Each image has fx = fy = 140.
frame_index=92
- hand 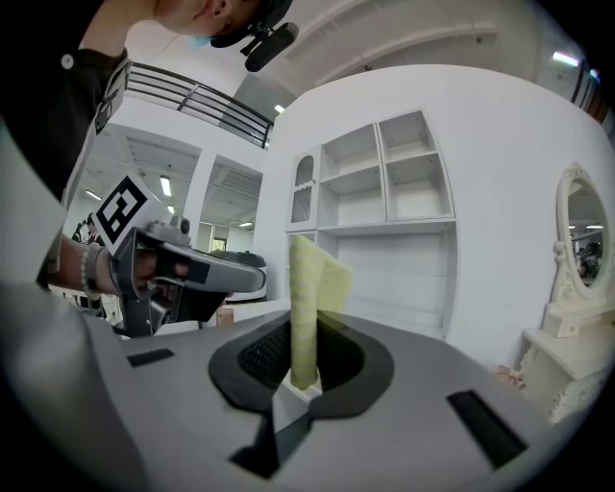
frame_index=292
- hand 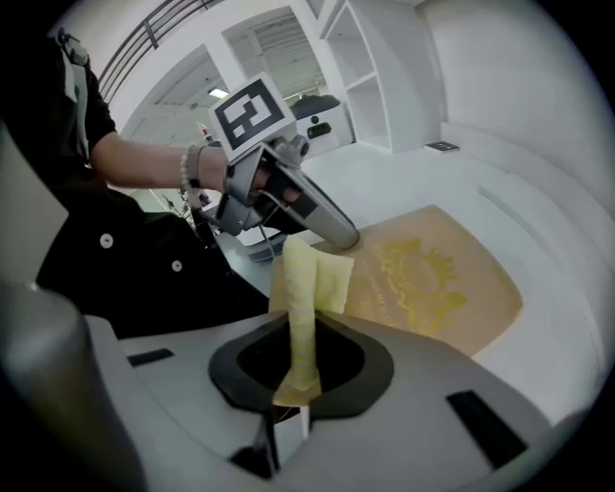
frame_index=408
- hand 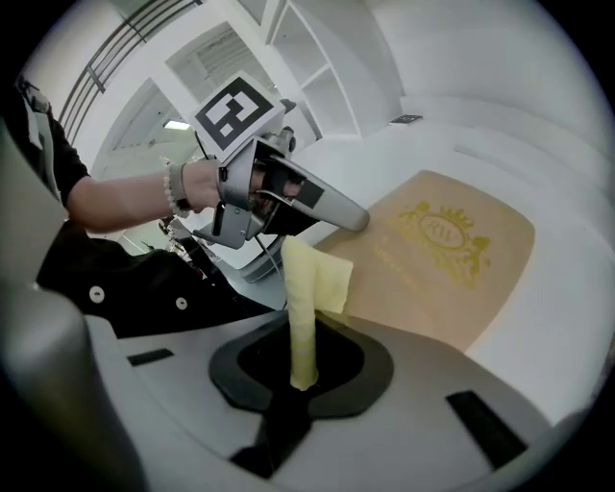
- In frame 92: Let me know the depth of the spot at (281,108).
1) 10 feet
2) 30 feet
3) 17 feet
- 1)
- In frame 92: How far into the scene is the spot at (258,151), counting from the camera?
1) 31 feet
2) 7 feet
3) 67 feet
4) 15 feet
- 2)
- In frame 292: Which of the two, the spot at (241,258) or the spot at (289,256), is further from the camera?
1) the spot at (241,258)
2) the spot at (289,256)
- 1)
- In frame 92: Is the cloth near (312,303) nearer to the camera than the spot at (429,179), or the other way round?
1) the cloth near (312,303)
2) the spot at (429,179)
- 1)
